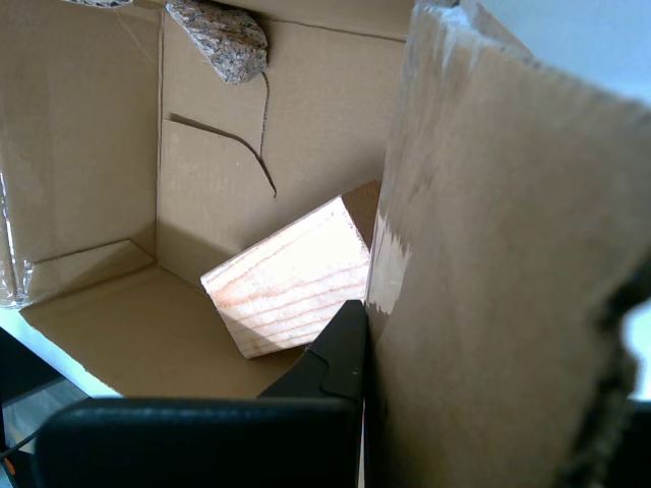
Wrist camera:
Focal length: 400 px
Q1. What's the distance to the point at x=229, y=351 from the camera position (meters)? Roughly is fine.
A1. Around 0.26 m.

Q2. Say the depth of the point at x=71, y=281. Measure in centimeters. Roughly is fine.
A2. Around 27 cm.

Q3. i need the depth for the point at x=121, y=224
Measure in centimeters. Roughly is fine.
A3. Around 29 cm.

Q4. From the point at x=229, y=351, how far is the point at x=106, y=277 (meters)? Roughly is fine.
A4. Around 0.12 m.

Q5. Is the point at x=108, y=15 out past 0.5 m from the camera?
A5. No.

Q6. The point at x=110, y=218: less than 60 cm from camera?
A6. Yes.

